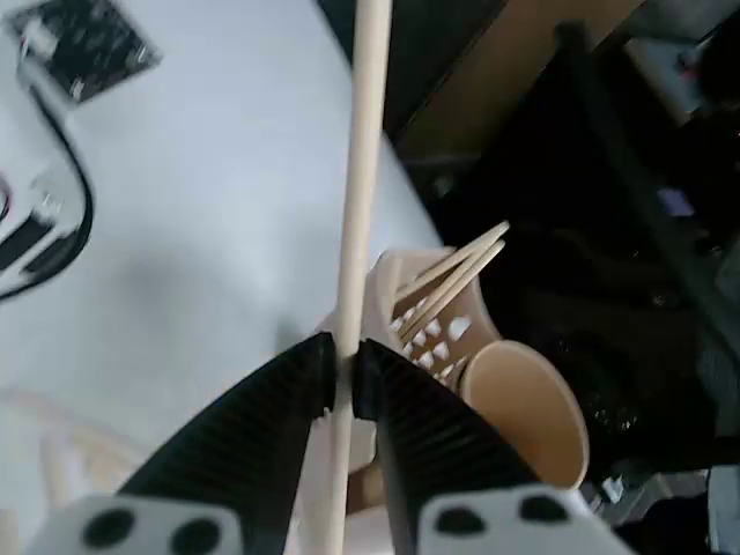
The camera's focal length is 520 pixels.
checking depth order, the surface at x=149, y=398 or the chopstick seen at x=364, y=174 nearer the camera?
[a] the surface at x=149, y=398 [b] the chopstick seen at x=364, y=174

[b] the chopstick seen at x=364, y=174

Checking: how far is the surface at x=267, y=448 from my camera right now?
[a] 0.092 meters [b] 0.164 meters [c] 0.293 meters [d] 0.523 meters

[a] 0.092 meters

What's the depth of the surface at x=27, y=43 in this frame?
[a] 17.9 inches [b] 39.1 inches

[a] 17.9 inches

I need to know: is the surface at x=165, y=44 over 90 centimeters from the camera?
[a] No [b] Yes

[a] No

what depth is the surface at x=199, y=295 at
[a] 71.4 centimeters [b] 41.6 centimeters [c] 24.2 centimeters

[b] 41.6 centimeters

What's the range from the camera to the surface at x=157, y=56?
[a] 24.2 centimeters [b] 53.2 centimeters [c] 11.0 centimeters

[b] 53.2 centimeters

